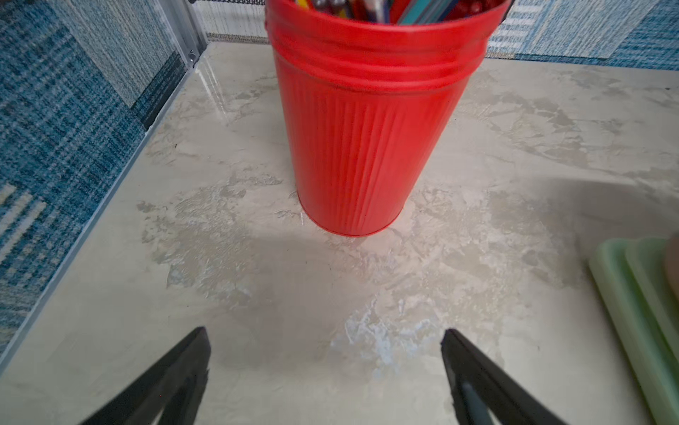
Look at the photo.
The red pencil cup at [367, 147] sits 3.4 inches from the gripper's fingertips.
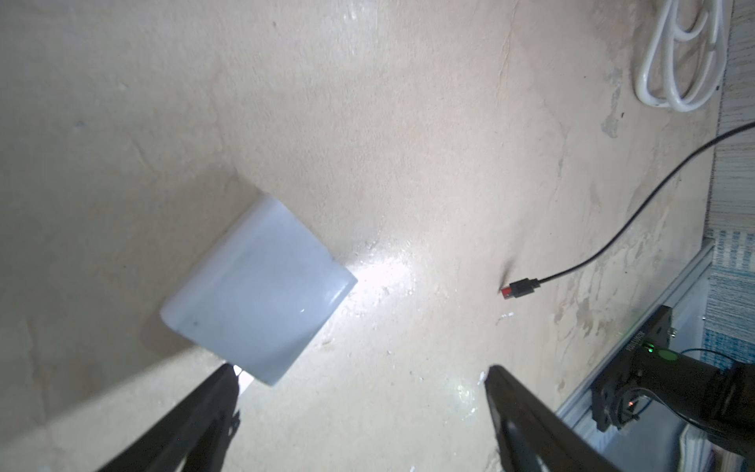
The white charger block at [258, 294] sits 1.9 inches from the gripper's fingertips.
